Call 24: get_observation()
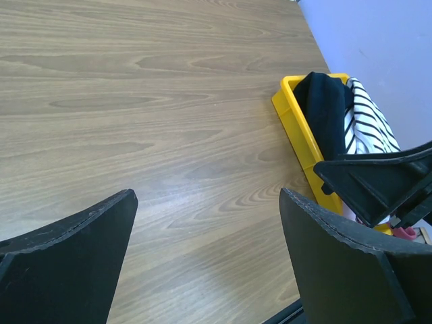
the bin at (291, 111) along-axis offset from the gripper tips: 34.0 centimeters
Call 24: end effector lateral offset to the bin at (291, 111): Right 15.6 centimeters
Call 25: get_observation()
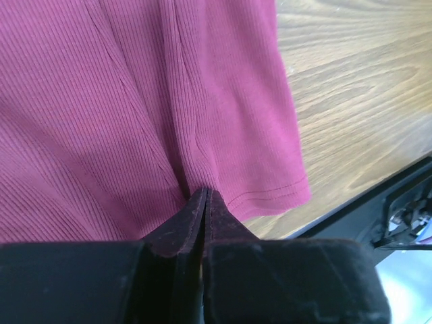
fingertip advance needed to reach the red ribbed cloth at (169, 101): 2.9 centimeters
